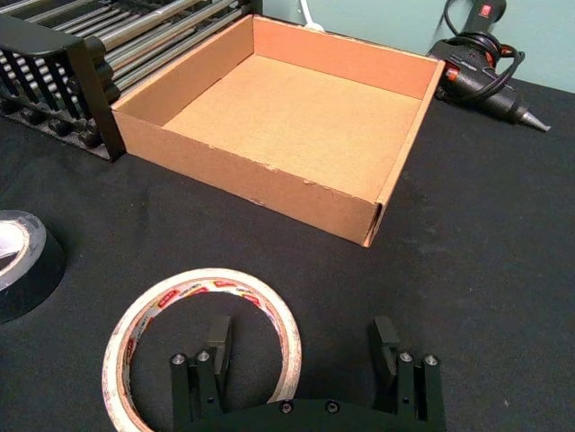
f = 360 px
Q: point (379,351) vs point (132,183), which is further away
Format: JSON
A: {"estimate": "point (132,183)"}
Q: Depth check: is point (459,54) in front of point (411,194) from the camera's point of view? Format: JSON
A: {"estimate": false}
Q: Verify: point (114,307) has smaller depth from the camera than point (176,134). Format: JSON
A: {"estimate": true}
Q: Measure point (132,183) to point (114,307), straight line. Use mm. Format: JSON
A: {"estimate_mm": 98}
